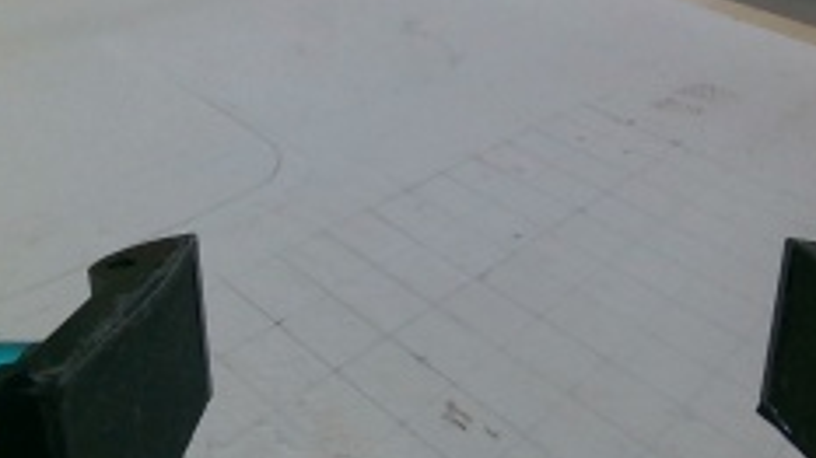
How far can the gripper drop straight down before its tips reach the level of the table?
3.0 inches.
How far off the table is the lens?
5.8 inches.
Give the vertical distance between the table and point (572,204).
0.0 inches.
